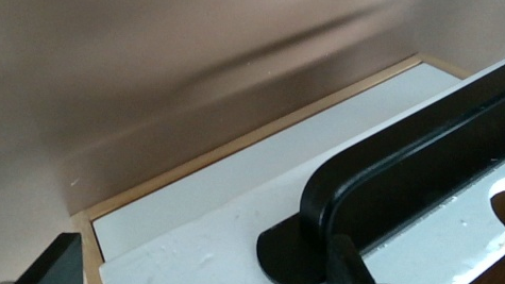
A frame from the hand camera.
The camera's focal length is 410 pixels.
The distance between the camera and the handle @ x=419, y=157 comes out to 17.8 centimeters.
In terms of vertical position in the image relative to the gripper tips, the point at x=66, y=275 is further down.
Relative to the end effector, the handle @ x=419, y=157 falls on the right.
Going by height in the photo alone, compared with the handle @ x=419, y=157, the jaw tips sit lower.
